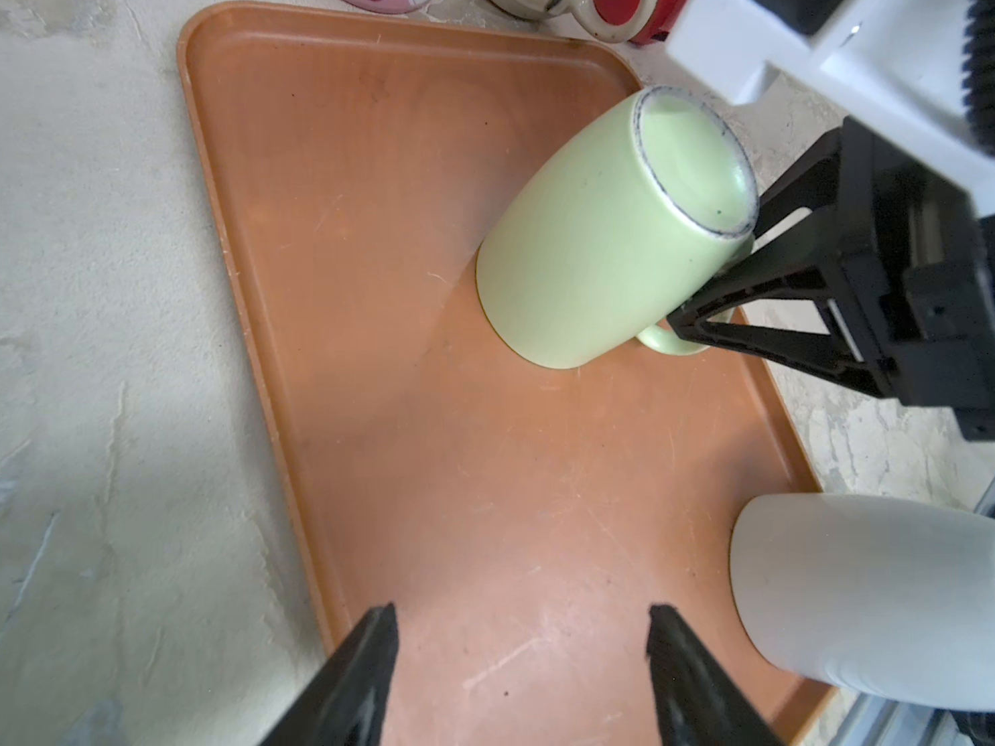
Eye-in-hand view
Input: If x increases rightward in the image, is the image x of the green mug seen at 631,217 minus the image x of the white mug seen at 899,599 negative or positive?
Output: negative
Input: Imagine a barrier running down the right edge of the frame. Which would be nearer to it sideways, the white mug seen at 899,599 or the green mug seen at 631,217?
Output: the white mug
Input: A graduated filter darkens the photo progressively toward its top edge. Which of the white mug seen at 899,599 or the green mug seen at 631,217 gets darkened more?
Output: the green mug
